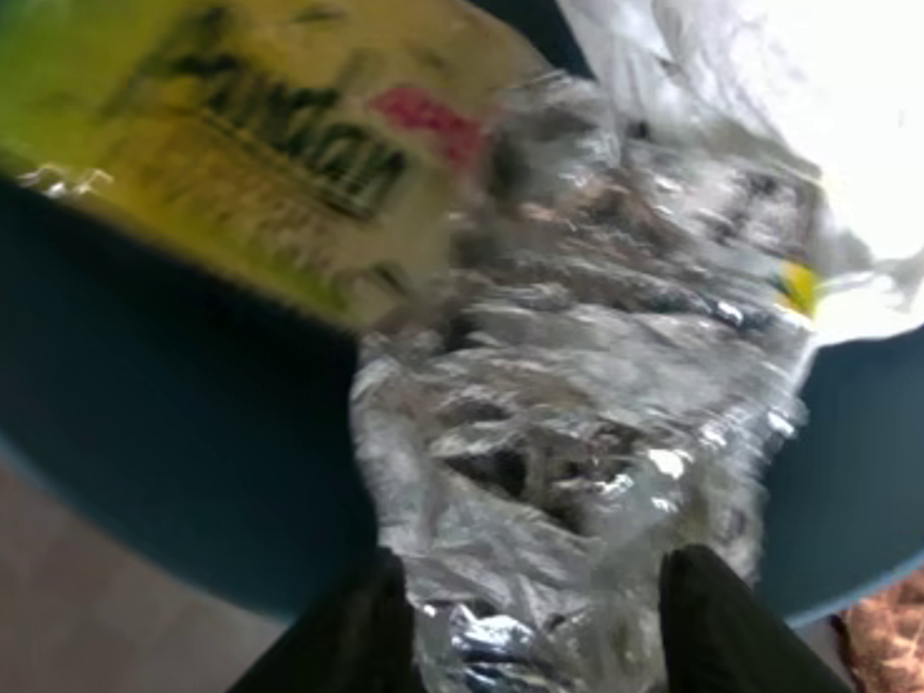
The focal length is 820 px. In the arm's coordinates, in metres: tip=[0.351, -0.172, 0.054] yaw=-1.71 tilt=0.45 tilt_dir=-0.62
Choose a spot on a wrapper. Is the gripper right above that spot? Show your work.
Wrapper: at (576, 390)
Spot straight below the gripper: (527, 588)
Gap right in the picture ~ 0.008 m
Gap up in the picture ~ 0.022 m
Picture right, in the arm's axes = (cos(yaw), sin(yaw)) = (cos(-1.71), sin(-1.71)) = (-0.139, -0.990)
Picture up, in the arm's axes = (-sin(yaw), cos(yaw)) = (0.990, -0.139)
Move = gap right * picture right + gap up * picture up = 0.008 * (-0.139, -0.990) + 0.022 * (0.990, -0.139) = (0.021, -0.011) m
New position = tip + move = (0.351, -0.172) + (0.021, -0.011) = (0.372, -0.183) m
Length of the move = sqrt(0.021**2 + (-0.011)**2) = 0.024 m
Lined up (within 0.02 m)? 0.024 >= 0.02, so no
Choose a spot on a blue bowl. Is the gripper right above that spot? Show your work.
Blue bowl: at (146, 390)
Spot straight below the gripper: (527, 588)
Gap right in the picture ~ -0.048 m
Gap up in the picture ~ 0.020 m
Picture right, in the arm's axes = (cos(yaw), sin(yaw)) = (cos(-1.71), sin(-1.71)) = (-0.139, -0.990)
Picture up, in the arm's axes = (-sin(yaw), cos(yaw)) = (0.990, -0.139)
Move = gap right * picture right + gap up * picture up = -0.048 * (-0.139, -0.990) + 0.020 * (0.990, -0.139) = (0.026, 0.045) m
New position = tip + move = (0.351, -0.172) + (0.026, 0.045) = (0.377, -0.127) m
Length of the move = sqrt(0.026**2 + 0.045**2) = 0.052 m
Lined up (within 0.02 m)? 0.052 >= 0.02, so no
